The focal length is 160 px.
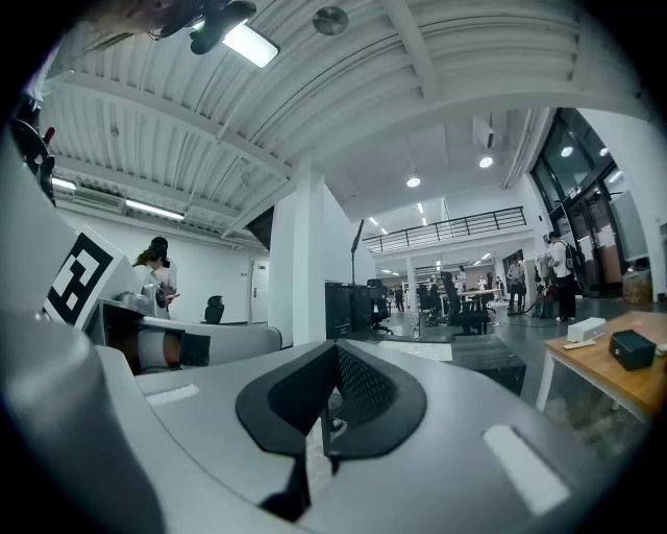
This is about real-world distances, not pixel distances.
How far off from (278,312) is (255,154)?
2.03m

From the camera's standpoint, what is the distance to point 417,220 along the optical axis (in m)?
7.20

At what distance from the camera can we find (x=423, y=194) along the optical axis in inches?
240.89

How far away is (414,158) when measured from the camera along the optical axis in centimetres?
465.9

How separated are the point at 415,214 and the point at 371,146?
691.9 cm

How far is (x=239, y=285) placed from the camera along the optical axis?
428.4 centimetres

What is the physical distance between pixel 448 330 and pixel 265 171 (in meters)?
4.34

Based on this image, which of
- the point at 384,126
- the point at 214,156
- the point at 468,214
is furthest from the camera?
the point at 468,214

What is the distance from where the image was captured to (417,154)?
449.9 centimetres

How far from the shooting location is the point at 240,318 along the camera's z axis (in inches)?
164.04

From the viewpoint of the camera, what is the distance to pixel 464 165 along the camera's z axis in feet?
14.10

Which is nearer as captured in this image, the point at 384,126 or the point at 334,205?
the point at 384,126

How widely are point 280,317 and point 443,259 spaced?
669.8 centimetres

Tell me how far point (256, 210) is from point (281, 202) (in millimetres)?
569

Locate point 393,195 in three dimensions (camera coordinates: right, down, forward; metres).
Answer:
(2.683, -3.268, 6.706)

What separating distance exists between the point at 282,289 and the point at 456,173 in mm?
7325

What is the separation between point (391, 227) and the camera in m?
7.95

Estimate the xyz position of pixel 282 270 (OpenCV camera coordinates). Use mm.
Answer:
(-722, 63, 2102)

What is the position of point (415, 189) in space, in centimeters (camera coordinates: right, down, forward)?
(351.6, -338.5, 611.6)

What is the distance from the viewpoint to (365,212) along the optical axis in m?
7.55

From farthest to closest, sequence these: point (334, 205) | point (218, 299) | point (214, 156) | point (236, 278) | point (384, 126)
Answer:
point (236, 278) → point (334, 205) → point (218, 299) → point (214, 156) → point (384, 126)

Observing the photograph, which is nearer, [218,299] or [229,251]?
[218,299]

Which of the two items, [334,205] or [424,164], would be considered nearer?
[334,205]
